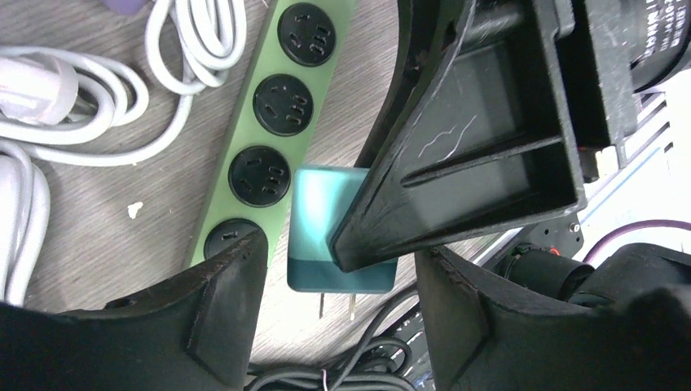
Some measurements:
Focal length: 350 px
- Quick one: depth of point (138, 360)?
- About 2.3 in.
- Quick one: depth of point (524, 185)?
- About 4.6 in.
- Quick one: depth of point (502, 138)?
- About 4.5 in.
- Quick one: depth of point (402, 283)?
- About 12.0 in.
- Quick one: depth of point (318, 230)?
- About 4.8 in.
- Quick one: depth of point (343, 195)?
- About 4.8 in.
